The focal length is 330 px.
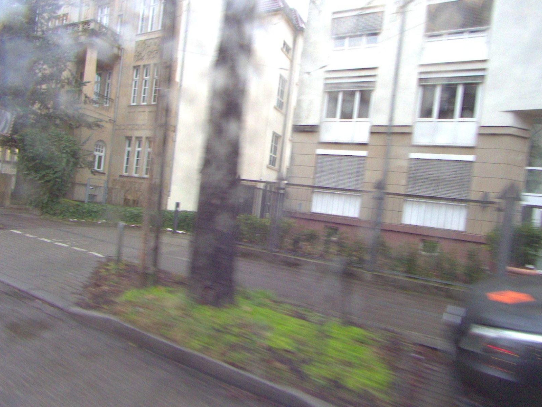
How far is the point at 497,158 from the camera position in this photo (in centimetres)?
1143

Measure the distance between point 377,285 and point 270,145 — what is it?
1686cm

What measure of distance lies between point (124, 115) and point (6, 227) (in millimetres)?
11784

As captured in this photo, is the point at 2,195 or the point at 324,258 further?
the point at 2,195

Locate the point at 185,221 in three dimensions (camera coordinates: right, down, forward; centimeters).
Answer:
(-410, 86, 1602)

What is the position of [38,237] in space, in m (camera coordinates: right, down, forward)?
(-6.10, 0.87, 8.83)

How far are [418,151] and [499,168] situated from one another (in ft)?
8.72

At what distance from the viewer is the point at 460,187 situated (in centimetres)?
1193

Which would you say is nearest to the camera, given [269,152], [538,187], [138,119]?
[538,187]

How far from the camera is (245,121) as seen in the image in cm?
462

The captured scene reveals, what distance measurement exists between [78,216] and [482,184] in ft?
50.2

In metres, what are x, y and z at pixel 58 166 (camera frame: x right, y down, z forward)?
(-7.94, -1.34, 12.66)

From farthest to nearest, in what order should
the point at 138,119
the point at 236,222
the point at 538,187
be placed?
1. the point at 138,119
2. the point at 538,187
3. the point at 236,222

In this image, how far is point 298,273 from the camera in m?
7.70

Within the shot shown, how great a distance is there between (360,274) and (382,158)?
7.16m

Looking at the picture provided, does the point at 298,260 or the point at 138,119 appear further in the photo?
the point at 138,119

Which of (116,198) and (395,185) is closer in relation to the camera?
(395,185)

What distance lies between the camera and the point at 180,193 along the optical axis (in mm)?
19577

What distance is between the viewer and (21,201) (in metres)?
14.9

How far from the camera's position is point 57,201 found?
43.1ft

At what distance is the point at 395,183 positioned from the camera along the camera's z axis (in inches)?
507

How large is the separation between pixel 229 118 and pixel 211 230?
1.40 metres

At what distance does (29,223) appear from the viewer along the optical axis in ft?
36.7
